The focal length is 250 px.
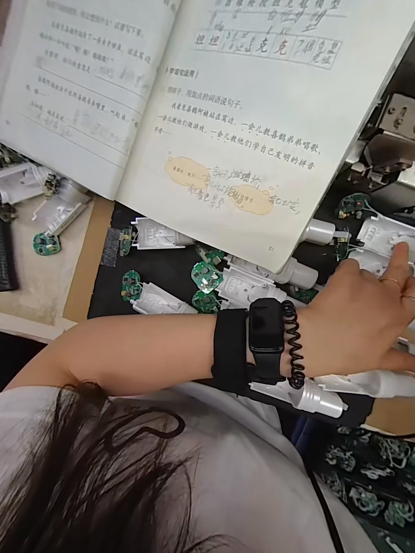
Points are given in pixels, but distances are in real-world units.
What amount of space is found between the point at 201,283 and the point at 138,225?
0.096 m

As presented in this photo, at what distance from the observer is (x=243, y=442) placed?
0.226 meters

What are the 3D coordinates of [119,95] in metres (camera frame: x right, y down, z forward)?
(-0.072, -0.148, 0.203)

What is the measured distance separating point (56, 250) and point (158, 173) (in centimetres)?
18.6

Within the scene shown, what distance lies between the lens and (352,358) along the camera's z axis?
194mm

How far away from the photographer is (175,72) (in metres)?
0.203

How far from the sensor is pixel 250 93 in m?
0.172

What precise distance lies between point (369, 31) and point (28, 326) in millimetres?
431

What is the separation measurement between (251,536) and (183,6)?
0.398m

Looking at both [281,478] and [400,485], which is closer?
[281,478]

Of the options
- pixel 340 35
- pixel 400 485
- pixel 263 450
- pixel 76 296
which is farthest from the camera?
pixel 400 485

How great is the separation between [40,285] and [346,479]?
79.1 centimetres

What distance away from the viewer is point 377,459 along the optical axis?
1.955 ft

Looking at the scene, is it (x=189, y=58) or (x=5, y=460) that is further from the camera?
(x=189, y=58)

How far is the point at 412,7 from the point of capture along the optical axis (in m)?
0.132

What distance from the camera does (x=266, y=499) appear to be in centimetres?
19.4

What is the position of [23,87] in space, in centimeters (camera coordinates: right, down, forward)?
(-17.7, -18.2, 24.0)

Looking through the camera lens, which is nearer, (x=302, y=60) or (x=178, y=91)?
(x=302, y=60)

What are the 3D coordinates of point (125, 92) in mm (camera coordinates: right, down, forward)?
(-66, -149, 201)

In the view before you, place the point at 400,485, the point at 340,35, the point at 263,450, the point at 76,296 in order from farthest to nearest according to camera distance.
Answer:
the point at 400,485 → the point at 76,296 → the point at 263,450 → the point at 340,35

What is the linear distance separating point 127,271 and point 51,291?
0.364ft

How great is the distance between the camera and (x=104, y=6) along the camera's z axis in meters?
0.200

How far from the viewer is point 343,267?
0.712ft
